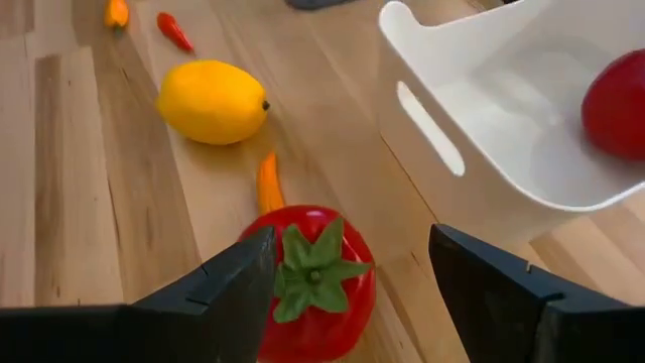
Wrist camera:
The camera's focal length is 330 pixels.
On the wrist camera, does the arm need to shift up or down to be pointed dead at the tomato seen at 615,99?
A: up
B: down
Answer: A: up
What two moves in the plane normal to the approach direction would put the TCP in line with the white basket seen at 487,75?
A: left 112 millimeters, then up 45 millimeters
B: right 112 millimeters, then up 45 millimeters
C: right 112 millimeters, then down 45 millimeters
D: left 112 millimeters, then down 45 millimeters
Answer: B: right 112 millimeters, then up 45 millimeters
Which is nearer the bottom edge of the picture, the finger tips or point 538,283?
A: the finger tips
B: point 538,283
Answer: B: point 538,283
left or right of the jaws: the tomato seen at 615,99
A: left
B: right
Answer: B: right
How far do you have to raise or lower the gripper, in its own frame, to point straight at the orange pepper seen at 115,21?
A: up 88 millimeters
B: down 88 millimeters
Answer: A: up 88 millimeters
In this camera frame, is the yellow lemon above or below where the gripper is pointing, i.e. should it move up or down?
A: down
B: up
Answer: B: up
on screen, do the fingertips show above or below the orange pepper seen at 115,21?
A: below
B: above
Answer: A: below
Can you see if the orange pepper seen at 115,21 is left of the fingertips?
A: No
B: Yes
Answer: B: Yes
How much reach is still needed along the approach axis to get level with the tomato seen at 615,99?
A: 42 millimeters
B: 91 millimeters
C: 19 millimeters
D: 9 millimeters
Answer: B: 91 millimeters
